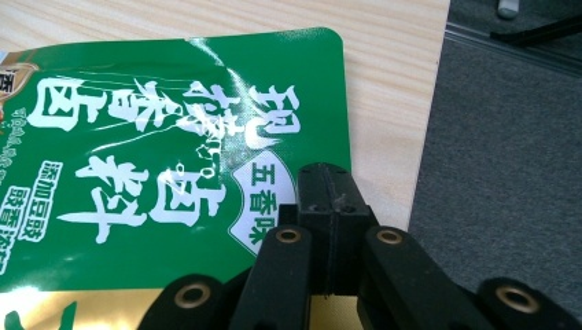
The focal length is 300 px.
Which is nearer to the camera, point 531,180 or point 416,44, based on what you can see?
point 416,44

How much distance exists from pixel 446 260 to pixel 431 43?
74.2 centimetres

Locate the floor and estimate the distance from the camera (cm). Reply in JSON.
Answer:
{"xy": [501, 138], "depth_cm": 87.5}

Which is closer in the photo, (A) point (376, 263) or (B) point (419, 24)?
(A) point (376, 263)

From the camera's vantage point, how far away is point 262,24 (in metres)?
0.153

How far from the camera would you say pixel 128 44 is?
0.142 metres

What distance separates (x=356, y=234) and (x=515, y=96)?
112.1 centimetres

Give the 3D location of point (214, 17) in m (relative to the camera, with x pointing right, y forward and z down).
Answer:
(-0.039, 0.153, -0.076)

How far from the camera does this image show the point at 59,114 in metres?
0.127

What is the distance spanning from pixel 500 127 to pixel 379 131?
0.963 meters

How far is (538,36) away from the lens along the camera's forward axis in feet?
3.058

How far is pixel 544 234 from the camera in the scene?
780 mm

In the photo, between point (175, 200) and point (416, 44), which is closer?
point (175, 200)

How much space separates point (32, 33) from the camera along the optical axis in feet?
0.479

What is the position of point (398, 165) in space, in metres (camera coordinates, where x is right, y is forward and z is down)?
(0.046, 0.128, 0.000)

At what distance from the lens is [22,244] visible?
0.110 m

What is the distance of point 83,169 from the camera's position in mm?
121

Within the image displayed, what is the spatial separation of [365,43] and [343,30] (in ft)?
0.043
